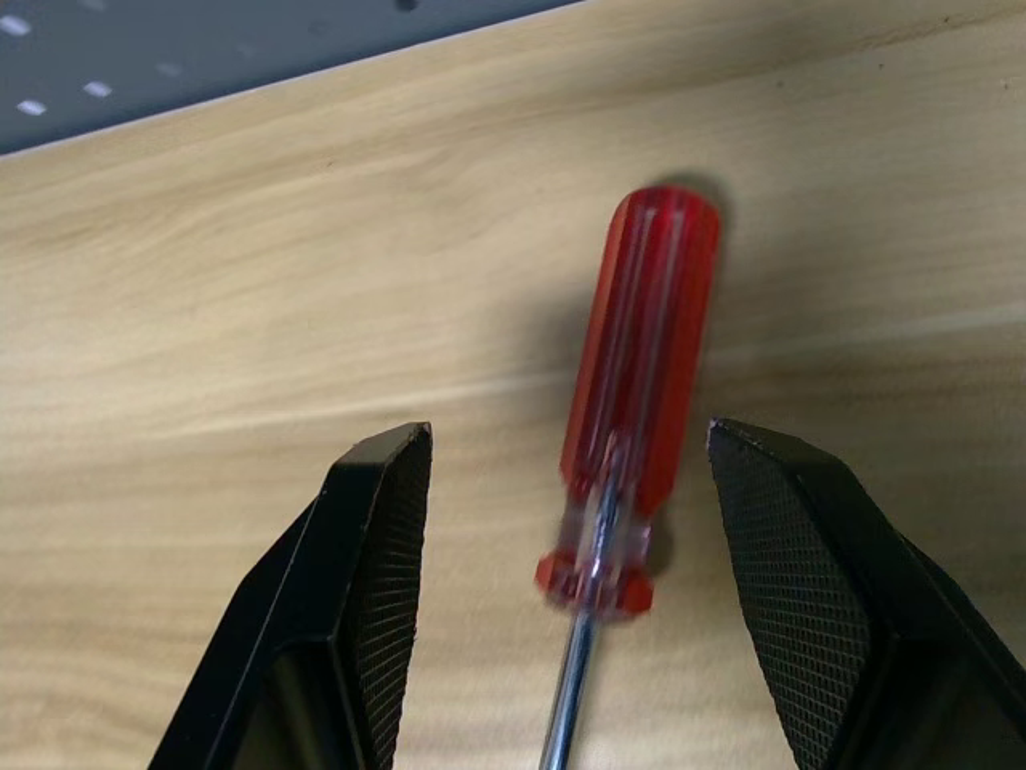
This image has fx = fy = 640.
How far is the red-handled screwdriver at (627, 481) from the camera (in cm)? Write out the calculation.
Physical size: about 2.2 cm
Opposite edges: (562, 468), (671, 490)
Size in the image = sqrt((671 - 562)^2 + (490 - 468)^2) = 111 px
Distance = focal length * physical size / size in the image = 640 * 2.2 / 111 = 12.7 cm
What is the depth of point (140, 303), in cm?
18.9
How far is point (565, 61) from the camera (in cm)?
16.2
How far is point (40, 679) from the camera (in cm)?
17.2
